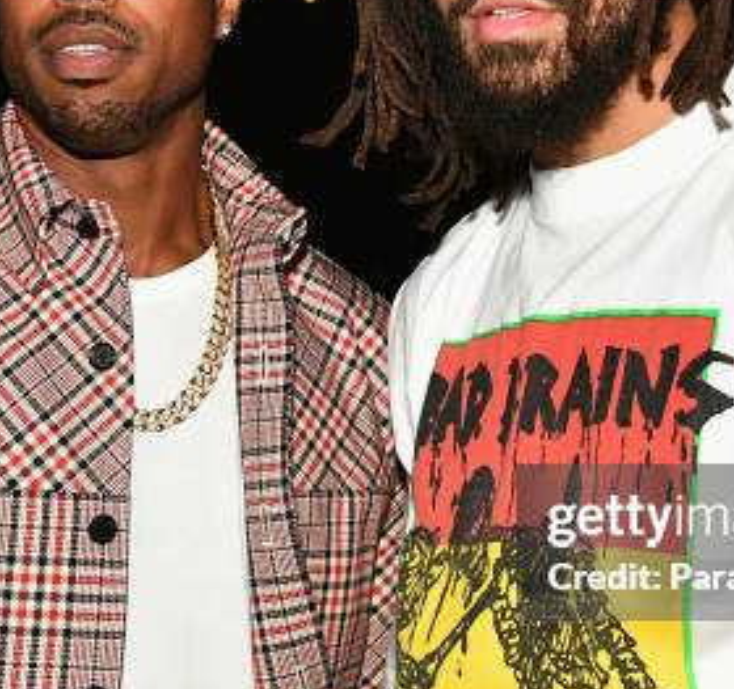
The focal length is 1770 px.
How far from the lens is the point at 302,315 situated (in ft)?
8.45

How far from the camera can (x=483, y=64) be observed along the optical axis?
6.35 feet

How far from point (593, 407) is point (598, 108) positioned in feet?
1.18

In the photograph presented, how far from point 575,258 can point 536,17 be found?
0.87 feet

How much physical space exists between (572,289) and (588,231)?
90 millimetres

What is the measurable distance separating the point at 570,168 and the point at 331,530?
714 millimetres

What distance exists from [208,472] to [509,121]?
71cm

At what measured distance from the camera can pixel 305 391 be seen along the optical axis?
98.4 inches

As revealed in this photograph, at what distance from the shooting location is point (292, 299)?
2.57 m

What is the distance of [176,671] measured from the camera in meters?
2.29

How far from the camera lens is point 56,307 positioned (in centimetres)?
234

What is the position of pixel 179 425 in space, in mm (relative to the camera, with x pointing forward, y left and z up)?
(2402, 253, -110)

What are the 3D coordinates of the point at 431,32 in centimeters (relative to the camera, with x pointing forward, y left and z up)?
(230, -8, 41)

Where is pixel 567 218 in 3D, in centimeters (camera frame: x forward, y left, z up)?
(197, -22, 14)

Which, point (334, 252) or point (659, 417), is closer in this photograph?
point (659, 417)

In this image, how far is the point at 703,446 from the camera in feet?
5.46

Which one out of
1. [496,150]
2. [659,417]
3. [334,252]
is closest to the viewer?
[659,417]

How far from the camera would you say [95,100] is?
2.39 m

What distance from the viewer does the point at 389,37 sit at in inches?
91.9

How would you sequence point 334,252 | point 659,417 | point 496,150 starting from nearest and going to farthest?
point 659,417 → point 496,150 → point 334,252

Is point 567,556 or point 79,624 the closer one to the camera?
point 567,556

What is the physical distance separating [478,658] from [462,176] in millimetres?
755

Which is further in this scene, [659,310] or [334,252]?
[334,252]
